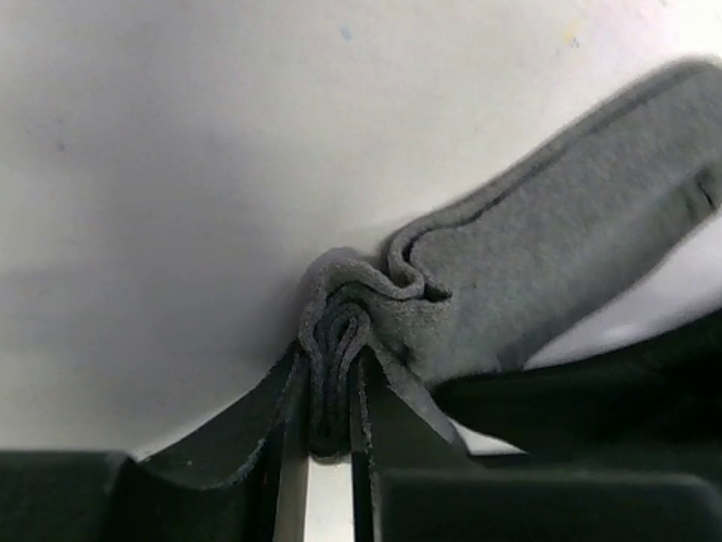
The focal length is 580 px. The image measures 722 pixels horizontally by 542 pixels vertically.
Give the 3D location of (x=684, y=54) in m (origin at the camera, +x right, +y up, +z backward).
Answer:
(0.096, 0.064, -0.174)

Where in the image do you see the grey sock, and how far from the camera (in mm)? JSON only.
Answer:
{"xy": [582, 224], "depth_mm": 184}

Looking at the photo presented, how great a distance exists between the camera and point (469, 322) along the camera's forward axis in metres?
0.177

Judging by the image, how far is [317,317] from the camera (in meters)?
0.143

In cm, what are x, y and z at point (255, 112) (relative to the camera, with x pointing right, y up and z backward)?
(-2.0, 2.9, -10.8)

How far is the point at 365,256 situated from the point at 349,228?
0.011m

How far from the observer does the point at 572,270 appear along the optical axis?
0.634 ft

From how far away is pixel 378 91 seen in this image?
12.1 cm

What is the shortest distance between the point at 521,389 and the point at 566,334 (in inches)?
1.99

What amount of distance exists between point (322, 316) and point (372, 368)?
0.027 m

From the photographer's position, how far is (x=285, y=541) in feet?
0.289

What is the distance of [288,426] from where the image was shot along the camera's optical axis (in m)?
0.091

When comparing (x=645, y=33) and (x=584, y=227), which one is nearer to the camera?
(x=645, y=33)

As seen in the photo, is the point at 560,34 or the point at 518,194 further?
the point at 518,194

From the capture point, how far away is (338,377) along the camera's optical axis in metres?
0.145

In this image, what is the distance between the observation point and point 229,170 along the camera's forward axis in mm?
112

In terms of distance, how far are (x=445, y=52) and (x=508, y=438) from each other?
133 mm

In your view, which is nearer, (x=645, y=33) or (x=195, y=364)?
(x=195, y=364)
